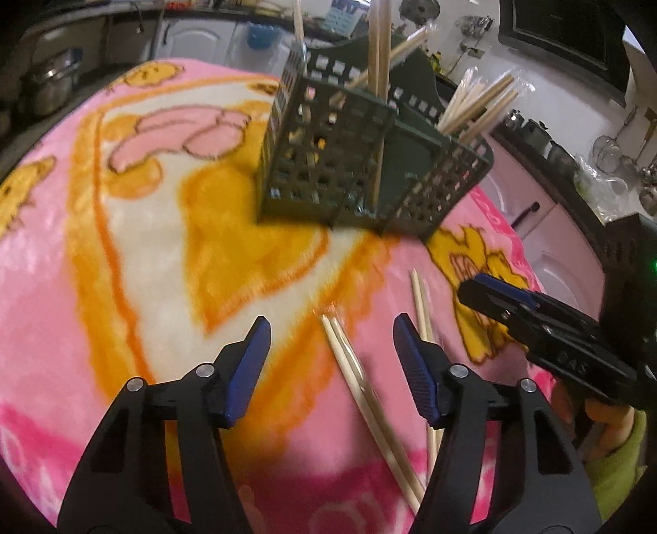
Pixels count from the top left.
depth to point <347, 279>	17.5 centimetres
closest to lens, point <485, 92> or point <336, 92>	Point <336, 92>
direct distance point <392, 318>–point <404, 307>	1.7 centimetres
